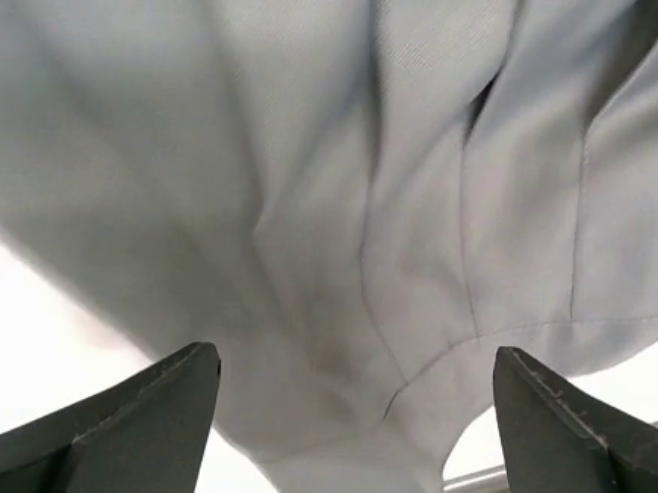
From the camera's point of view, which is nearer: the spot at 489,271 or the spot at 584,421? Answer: the spot at 584,421
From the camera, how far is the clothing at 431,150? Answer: approximately 8.7 inches
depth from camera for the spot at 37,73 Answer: approximately 7.1 inches
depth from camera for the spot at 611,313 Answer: approximately 10.5 inches
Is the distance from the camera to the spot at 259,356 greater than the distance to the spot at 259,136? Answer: yes
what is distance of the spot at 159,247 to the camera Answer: approximately 8.4 inches
